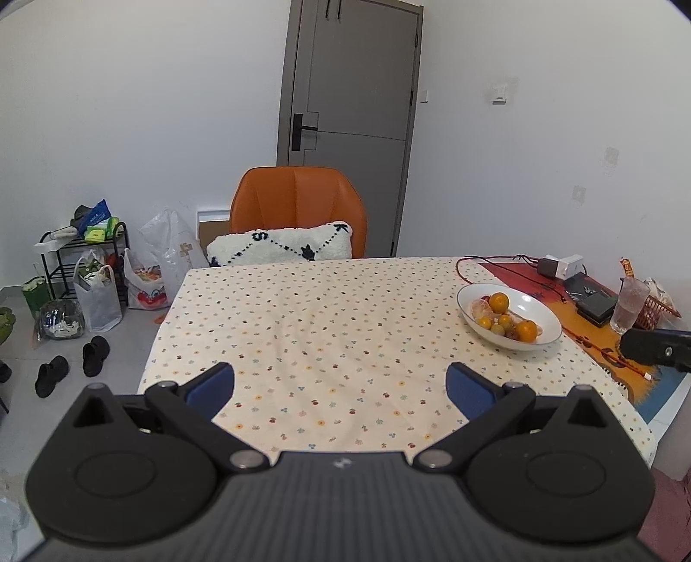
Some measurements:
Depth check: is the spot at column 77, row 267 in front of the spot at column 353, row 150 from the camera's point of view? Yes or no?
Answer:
Yes
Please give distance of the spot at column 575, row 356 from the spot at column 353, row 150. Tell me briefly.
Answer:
About 1.84 meters, straight-line.
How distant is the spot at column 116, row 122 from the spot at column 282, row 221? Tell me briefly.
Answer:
~1.45 meters
